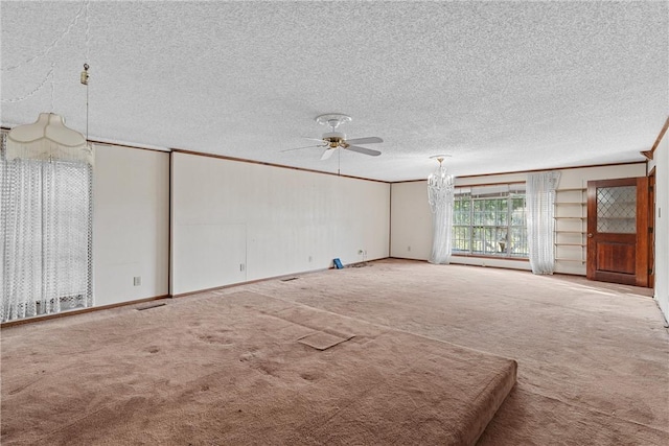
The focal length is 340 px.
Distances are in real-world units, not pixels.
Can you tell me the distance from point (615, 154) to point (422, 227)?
4.65 meters

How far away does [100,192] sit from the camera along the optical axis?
467cm

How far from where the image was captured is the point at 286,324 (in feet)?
11.8

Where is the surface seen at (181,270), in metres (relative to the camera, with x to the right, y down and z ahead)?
(-2.46, 0.76, 5.50)

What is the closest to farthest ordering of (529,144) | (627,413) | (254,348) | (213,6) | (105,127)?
(213,6), (627,413), (254,348), (105,127), (529,144)

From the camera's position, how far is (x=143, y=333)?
3279mm

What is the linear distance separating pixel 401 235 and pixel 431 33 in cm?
839

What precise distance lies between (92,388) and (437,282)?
560 cm

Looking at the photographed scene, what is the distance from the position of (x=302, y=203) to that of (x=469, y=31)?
5944 mm

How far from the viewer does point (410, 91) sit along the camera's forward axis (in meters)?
2.88

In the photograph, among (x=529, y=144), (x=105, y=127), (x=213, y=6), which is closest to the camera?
(x=213, y=6)

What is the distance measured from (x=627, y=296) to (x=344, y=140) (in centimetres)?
526

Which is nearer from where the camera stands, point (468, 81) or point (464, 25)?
point (464, 25)

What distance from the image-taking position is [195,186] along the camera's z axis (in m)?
5.69

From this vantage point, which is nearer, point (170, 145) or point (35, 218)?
point (35, 218)

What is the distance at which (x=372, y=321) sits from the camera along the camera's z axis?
13.6 ft

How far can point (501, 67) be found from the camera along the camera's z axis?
95.1 inches

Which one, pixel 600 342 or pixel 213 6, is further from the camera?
pixel 600 342

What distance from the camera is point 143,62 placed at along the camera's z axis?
234 centimetres

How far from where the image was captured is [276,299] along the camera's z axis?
4.82 m

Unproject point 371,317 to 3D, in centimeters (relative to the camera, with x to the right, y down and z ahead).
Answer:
(47, 119, 432)

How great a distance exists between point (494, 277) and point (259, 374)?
238 inches

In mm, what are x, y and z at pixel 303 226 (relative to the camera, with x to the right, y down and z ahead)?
(-695, 71, 7703)
